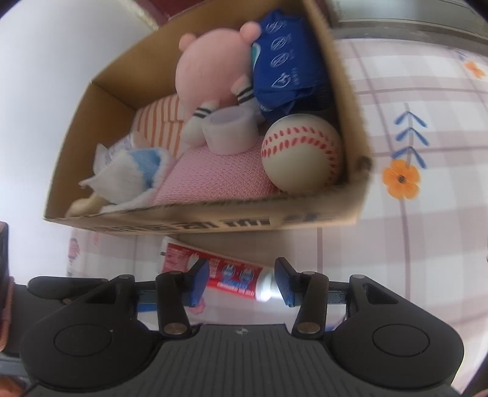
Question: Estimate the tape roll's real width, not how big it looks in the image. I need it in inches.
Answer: Around 1.8 in.

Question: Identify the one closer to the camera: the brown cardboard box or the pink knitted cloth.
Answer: The pink knitted cloth.

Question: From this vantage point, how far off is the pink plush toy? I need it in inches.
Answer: Around 6.8 in.

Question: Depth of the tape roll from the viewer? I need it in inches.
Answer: Around 6.7 in.

